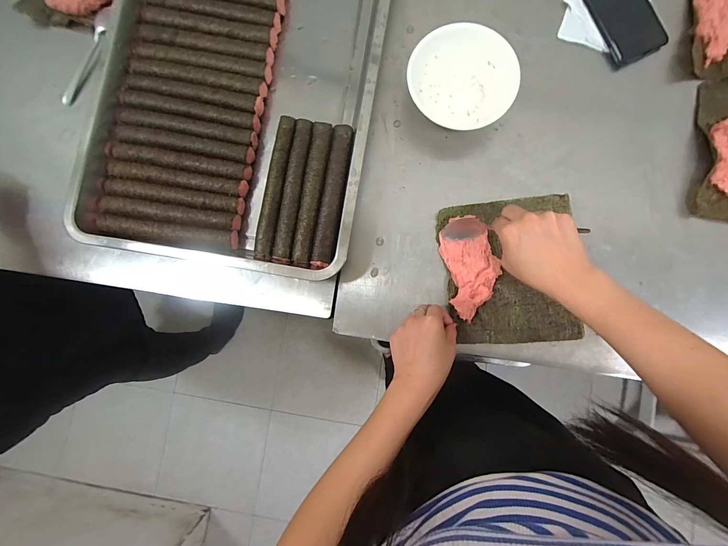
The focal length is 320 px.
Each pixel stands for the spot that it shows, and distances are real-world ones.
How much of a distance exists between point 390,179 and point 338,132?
0.317ft

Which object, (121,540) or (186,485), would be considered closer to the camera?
(121,540)

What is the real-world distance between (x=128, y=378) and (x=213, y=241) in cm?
62.2

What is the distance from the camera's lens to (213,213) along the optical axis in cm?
44.0

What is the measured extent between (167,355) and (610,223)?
1.078 meters

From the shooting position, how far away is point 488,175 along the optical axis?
0.456 metres

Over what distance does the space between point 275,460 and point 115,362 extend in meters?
0.687

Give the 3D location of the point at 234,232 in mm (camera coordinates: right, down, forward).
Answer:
(-182, -57, 444)

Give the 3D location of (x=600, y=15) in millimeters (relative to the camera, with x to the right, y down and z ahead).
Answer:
(341, -372, 457)

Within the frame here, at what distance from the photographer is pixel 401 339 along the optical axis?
38.7cm

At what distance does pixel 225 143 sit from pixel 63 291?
0.436 meters

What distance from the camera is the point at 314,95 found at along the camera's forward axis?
46.2 centimetres

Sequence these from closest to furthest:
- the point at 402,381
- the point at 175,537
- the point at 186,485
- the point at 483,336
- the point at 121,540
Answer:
the point at 402,381 → the point at 483,336 → the point at 121,540 → the point at 175,537 → the point at 186,485

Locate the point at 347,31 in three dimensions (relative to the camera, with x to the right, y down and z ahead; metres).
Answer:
(-0.026, -0.369, 0.484)

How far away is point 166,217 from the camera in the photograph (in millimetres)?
436

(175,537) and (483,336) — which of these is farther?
(175,537)

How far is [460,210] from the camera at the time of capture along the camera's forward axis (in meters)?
0.452

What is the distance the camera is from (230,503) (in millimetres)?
1157

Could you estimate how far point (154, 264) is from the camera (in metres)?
0.457

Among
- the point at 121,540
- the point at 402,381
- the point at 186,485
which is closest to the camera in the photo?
the point at 402,381

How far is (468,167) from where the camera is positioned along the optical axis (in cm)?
45.9

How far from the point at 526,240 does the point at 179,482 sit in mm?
1474

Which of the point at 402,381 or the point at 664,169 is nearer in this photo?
the point at 402,381
